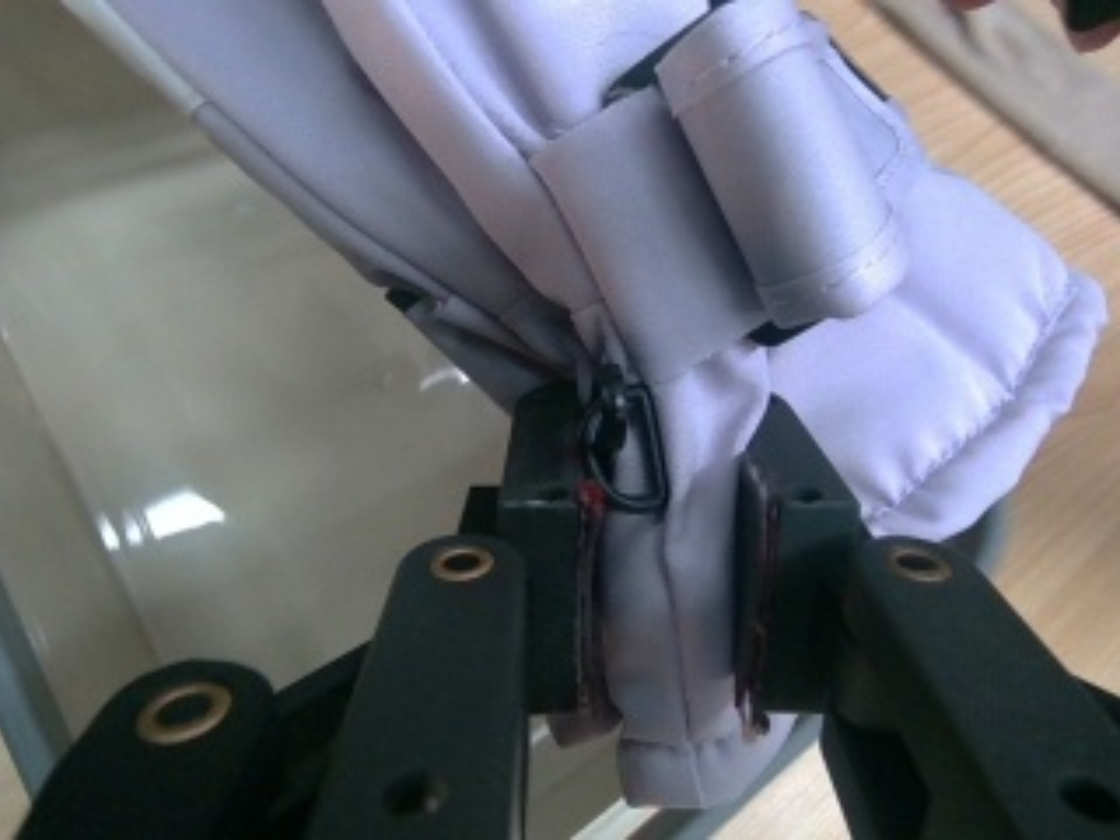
In a coordinate system for this image where y increases upward, would the small black clip at <617, 407> get a higher y value than the grey-and-lilac fabric work glove at <621, 176>? -> No.
A horizontal line sweeps down the photo from the top edge. Which of the small black clip at <617, 407> or the grey-and-lilac fabric work glove at <621, 176> does it touch first? -> The grey-and-lilac fabric work glove.
